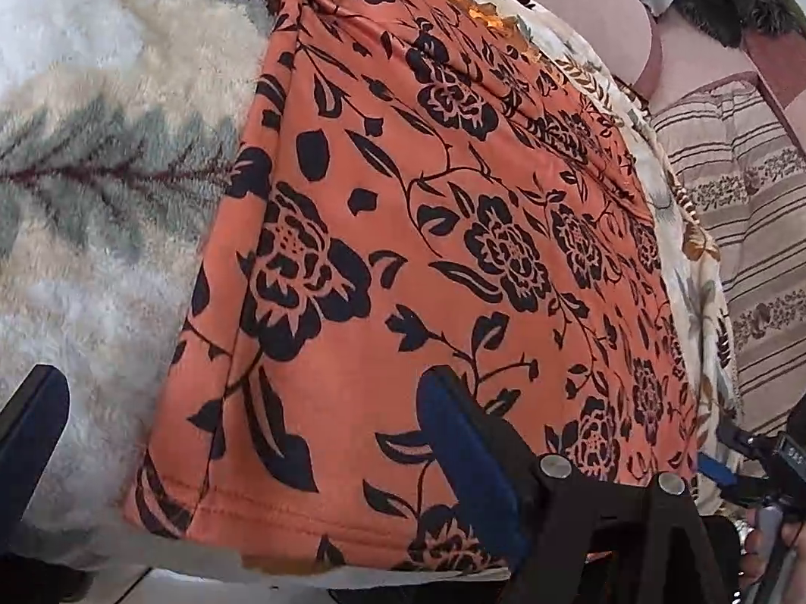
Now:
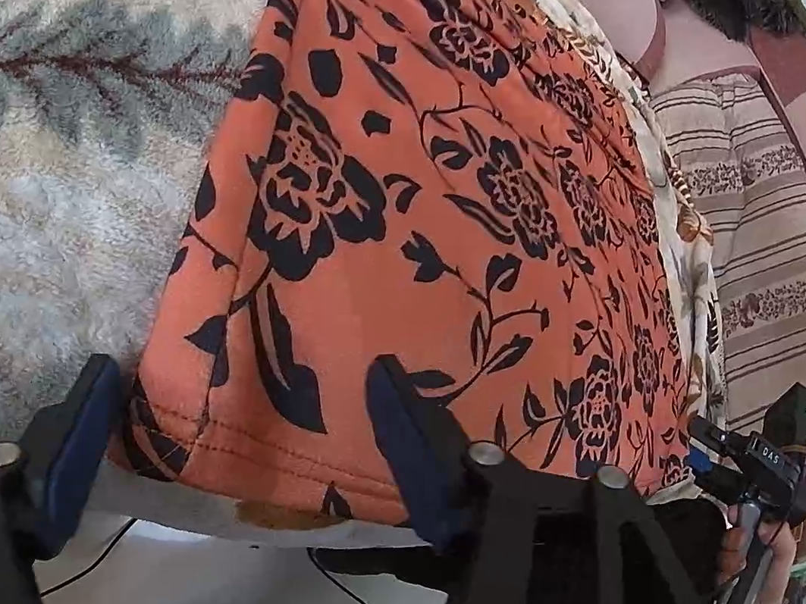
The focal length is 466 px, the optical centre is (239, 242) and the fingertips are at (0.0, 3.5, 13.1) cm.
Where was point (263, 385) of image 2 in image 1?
[257, 455]
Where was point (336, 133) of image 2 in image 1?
[323, 217]
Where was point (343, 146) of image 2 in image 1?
[329, 229]
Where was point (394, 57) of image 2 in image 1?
[381, 129]
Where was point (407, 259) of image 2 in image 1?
[392, 331]
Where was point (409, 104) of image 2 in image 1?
[395, 176]
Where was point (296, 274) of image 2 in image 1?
[286, 355]
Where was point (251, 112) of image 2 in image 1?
[241, 209]
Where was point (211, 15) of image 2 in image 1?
[203, 108]
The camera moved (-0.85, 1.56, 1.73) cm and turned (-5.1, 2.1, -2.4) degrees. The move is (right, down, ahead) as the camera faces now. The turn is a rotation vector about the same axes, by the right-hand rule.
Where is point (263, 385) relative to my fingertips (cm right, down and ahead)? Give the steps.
Match in image 1: (257, 455)
Lens distortion: significant, but it mostly cancels in the depth
Corrected for the turn = (257, 455) rotated by (5.1, -2.1, 2.4) degrees = (232, 407)
Disparity in x = 232 - 263 = -31 px
Pixels from centre = 232 - 239 = -7 px
Depth = (focal length × move right - pixels from centre × move ahead) / disparity = (466 × (-0.85) - (-7) × 1.73) / (-31) = (-396.1 - (-12.11)) / (-31) = -383.99 / (-31) = 12.4 cm
Right of the camera = (x - centre x) × depth / focal length = (263 - 239) × 12.4 / 466 = 0.6 cm
Down from the camera = (y - centre y) × depth / focal length = (385 - 242) × 12.4 / 466 = 3.8 cm
Offset = (right, down, depth) - fingertips = (0.6, 3.8, 12.4) - (0.0, 3.5, 13.1) = (0.6, 0.3, -0.7) cm
Would closing now pinch that exact spot? yes
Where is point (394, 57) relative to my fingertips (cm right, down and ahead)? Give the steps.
Match in image 1: (381, 129)
Lens distortion: too large to triangulate
Estimated depth ≈ 20.8 cm
Right of the camera ≈ 7.7 cm
Down from the camera ≈ -9.1 cm
Offset = (right, down, depth) - fingertips = (7.7, -9.1, 20.8) - (0.0, 3.5, 13.1) = (7.7, -12.6, 7.7) cm
Would closing now pinch that exact spot? no
